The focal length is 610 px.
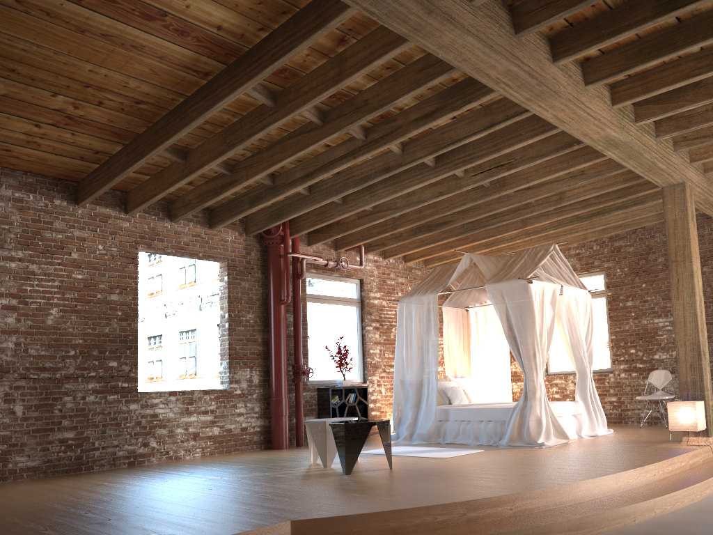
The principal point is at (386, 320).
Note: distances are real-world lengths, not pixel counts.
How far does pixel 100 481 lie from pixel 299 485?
2.29 metres

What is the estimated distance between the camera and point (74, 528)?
3.96 metres

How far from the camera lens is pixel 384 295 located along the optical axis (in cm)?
1101

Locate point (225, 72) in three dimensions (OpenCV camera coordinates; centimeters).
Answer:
(-136, -208, 514)

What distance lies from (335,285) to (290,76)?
5145 millimetres

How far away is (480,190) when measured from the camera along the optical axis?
27.2 ft

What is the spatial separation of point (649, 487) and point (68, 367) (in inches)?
244

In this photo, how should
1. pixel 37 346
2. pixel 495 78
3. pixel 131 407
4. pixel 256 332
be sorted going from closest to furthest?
pixel 495 78, pixel 37 346, pixel 131 407, pixel 256 332

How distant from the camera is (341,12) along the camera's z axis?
417cm

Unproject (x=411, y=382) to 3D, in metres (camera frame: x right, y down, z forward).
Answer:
(0.36, 0.89, 8.93)

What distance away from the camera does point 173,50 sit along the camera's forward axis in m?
4.85

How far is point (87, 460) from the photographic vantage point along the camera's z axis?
277 inches

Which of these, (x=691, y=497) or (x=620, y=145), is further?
(x=620, y=145)

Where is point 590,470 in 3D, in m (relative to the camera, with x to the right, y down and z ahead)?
(1.81, 1.33, 5.45)

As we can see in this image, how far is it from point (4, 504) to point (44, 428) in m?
1.83

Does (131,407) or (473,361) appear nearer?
(131,407)

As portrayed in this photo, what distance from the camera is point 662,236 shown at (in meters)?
10.1

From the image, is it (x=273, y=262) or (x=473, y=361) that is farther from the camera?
(x=473, y=361)

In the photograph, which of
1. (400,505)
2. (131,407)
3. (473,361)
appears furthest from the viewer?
(473,361)

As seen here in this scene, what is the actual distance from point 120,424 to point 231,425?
1.53 meters

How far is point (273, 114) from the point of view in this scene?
5643mm

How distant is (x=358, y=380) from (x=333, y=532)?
6.46 m

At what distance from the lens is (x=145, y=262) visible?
33.4 metres
